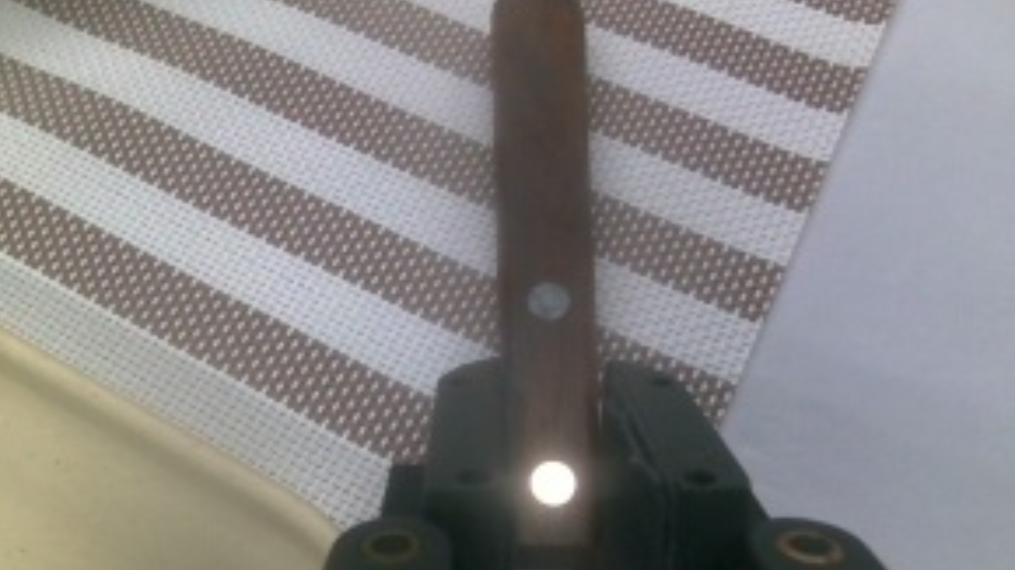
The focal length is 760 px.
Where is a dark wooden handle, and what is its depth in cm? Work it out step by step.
Pixel: (544, 250)
Edges: (503, 281), (594, 277)
Span in the image = √((594 - 503)² + (281 - 277)²) = 91 px
True span ≈ 1.1 cm
Distance = focal length × true span / span in the image = 760 × 1.1 / 91 = 9.2 cm
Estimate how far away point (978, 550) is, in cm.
10.5
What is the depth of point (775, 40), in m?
0.137
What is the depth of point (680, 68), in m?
0.134
